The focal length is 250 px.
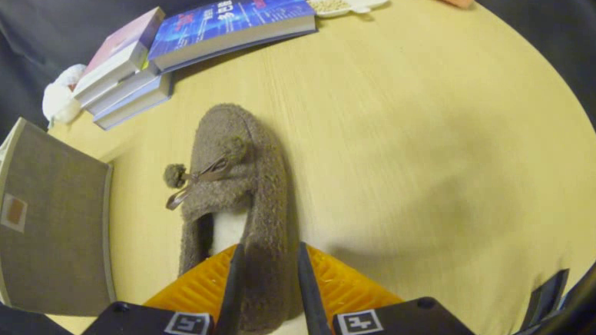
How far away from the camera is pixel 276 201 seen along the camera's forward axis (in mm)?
190

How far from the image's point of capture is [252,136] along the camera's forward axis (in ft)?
0.692

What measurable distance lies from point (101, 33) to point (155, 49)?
494 millimetres

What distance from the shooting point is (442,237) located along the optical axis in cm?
19.3

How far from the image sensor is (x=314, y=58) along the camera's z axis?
0.990 feet

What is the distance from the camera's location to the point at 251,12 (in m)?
0.314

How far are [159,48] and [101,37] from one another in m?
0.504

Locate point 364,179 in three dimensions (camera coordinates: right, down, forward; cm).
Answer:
(6.2, 1.3, 23.1)

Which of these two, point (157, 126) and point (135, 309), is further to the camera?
point (157, 126)

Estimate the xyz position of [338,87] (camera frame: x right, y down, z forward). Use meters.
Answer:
(0.048, -0.105, 0.277)

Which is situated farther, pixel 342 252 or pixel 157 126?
pixel 157 126

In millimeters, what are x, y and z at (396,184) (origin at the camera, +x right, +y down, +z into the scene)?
(92, 19, 221)

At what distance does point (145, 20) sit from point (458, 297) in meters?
0.664

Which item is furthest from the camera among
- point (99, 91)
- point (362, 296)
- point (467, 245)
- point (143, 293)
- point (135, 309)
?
point (99, 91)

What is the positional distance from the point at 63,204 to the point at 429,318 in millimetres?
356

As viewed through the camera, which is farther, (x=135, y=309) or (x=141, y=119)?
(x=141, y=119)

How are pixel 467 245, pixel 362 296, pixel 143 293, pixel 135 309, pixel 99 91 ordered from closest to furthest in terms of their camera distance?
pixel 135 309 → pixel 362 296 → pixel 467 245 → pixel 143 293 → pixel 99 91

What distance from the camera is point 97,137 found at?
1.160ft

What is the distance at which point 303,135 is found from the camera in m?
0.262

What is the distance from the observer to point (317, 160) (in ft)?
0.815

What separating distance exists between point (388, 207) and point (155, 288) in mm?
273

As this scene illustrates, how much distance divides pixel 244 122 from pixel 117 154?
254mm

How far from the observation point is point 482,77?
9.43 inches
